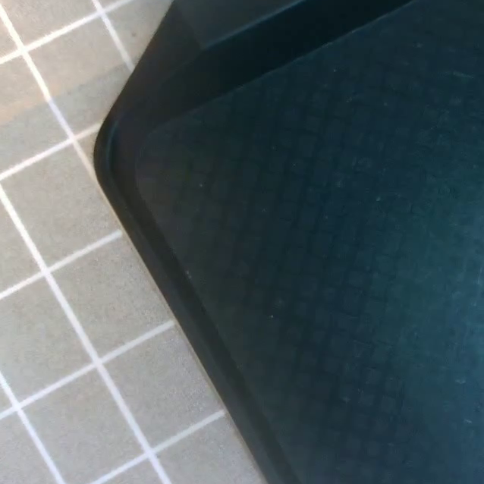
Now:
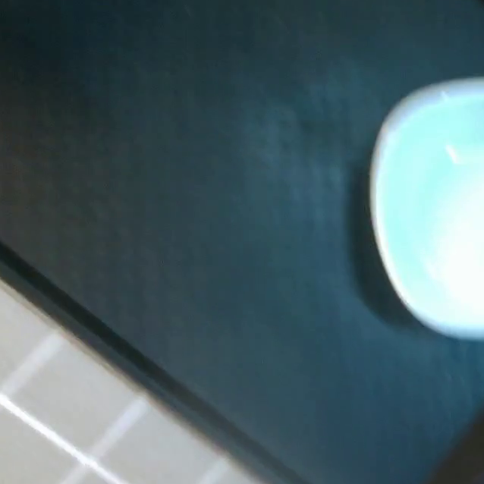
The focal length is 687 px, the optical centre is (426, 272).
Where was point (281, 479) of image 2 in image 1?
out of view
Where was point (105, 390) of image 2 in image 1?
out of view
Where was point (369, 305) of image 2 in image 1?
out of view
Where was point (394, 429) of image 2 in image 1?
out of view
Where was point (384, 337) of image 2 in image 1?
out of view
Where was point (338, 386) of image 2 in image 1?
out of view
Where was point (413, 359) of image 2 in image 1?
out of view
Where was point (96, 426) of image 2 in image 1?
out of view
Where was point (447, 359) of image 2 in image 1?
out of view
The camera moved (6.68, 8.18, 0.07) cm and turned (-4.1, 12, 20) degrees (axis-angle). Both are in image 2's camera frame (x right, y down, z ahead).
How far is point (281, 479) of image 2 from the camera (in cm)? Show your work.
In image 1: out of view, so can't triangulate
Depth: about 33.3 cm
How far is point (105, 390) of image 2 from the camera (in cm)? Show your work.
In image 1: out of view, so can't triangulate
Depth: about 31.4 cm
